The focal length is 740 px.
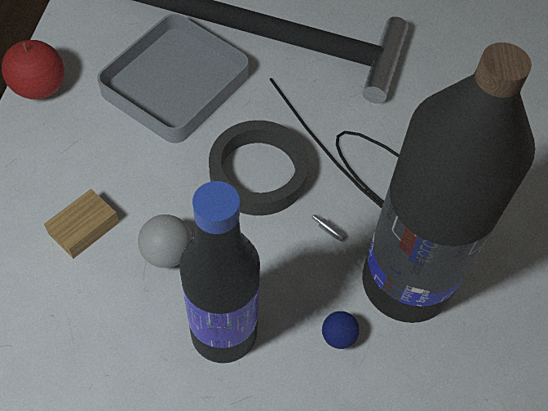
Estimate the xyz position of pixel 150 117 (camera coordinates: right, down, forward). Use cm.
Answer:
(-12.6, -9.1, 76.3)

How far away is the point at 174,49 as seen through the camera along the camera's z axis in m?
0.838

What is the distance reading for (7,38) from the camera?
197.1 centimetres

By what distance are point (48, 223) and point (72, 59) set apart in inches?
8.62

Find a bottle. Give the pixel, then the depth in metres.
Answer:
(450,187), 0.486 metres

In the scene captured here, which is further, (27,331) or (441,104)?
(27,331)

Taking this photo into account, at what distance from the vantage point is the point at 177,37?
0.847m

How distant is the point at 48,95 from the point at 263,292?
1.023ft

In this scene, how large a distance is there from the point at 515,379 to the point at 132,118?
46.3 centimetres

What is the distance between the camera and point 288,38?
0.835 meters

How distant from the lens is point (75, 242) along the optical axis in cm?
69.1

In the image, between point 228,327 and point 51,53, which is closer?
point 228,327

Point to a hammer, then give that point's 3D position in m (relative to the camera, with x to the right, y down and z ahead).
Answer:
[307, 37], at (0.037, -0.188, 0.829)

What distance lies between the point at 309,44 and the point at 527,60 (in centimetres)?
42.0

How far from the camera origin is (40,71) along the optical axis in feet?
2.482

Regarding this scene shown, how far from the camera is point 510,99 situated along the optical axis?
17.58 inches

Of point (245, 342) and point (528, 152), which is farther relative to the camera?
point (245, 342)

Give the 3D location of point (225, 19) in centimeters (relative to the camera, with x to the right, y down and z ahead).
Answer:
(-5.5, -21.1, 84.4)

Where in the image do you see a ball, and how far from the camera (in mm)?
[163,240], 665 mm

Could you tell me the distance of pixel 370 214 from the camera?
0.741 metres
